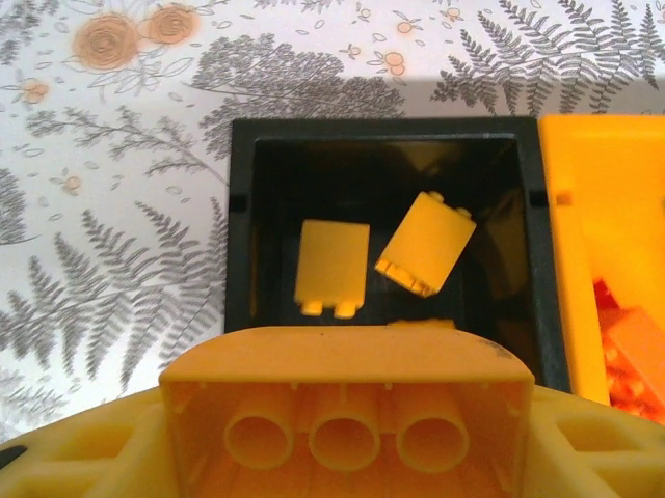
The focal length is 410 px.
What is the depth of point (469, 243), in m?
0.20
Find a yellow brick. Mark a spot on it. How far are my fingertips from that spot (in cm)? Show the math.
Where the fingertips would meet: at (343, 397), depth: about 9.4 cm
Yellow brick: at (348, 411), depth: about 6.6 cm
Forward = object depth - fingertip depth = 6.6 - 9.4 = -2.8 cm
Right of the fingertips: about 0.0 cm
Down from the fingertips: about -0.8 cm
Total distance = sqrt(forward^2 + right^2 + down^2) = sqrt((-2.8)^2 + 0.0^2 + (-0.8)^2) = 2.9 cm
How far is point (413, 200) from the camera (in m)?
0.22
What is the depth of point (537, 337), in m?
0.14
